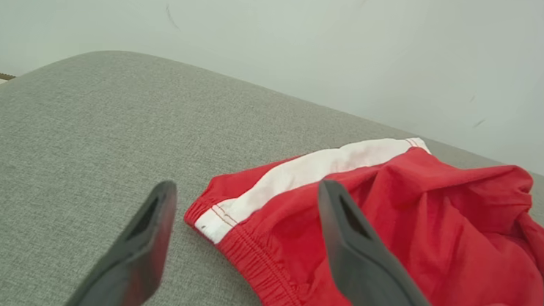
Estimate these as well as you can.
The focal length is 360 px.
Tell me if the waistband at (272, 269) is beyond 72 mm from the camera. -> yes
camera to point (234, 118) distance pls
Roughly is fine. -> approximately 341 mm
checking depth order, point (59, 50) or point (180, 139) nearer the camera? -> point (180, 139)
Compute the norm of the vector from the waistband at (272, 269) to point (524, 78). Roughly is fine. -> approximately 572 mm
which one closer to camera, point (177, 274) or point (524, 78)? -> point (177, 274)
Roughly how far is point (254, 45) from point (180, 139) in the actual scene? Roughly is fine. -> approximately 346 mm
What is the true 3D distance from point (433, 86) to point (234, 118)? Roughly is fine. -> approximately 389 mm
What is the direct line distance between point (59, 50) and point (177, 274)? Roughly is fine. -> approximately 616 mm
